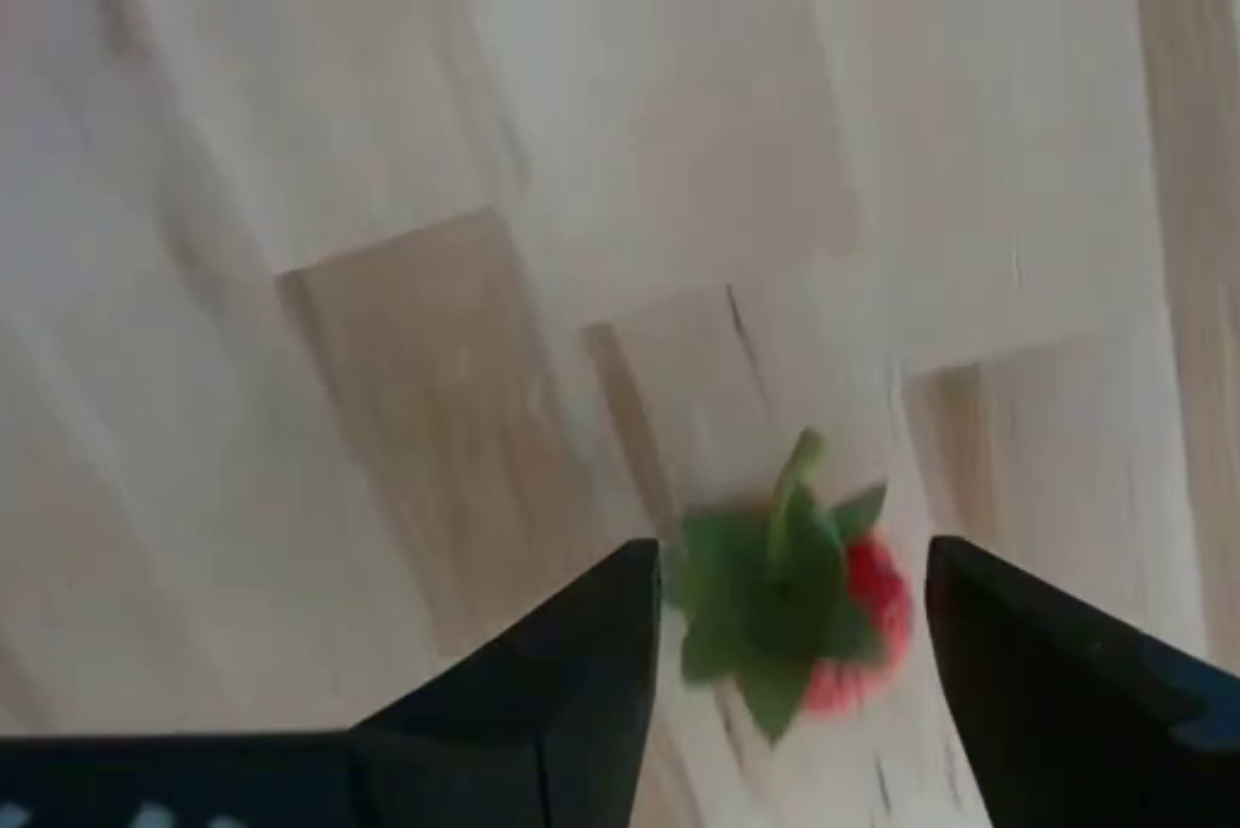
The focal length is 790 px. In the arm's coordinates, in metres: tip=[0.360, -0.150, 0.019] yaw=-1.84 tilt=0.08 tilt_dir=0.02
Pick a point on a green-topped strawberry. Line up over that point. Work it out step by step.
Green-topped strawberry: pixel (792, 614)
Where the gripper would land: (795, 517)
Error right in the picture ≈ 0.000 m
Error up in the picture ≈ -0.014 m
Picture right, in the arm's axes = (cos(yaw), sin(yaw)) = (cos(-1.84), sin(-1.84)) = (-0.266, -0.964)
Picture up, in the arm's axes = (-sin(yaw), cos(yaw)) = (0.964, -0.266)
Move = error right × picture right + error up × picture up = 0.000 × (-0.266, -0.964) + (-0.014) × (0.964, -0.266) = (-0.013, 0.004) m
New position = tip + move = (0.360, -0.150) + (-0.013, 0.004) = (0.347, -0.146) m
Distance to move = √((-0.013)² + 0.004²) = 0.014 m
Lined up already (within 0.02 m)? 0.014 < 0.02, so yes
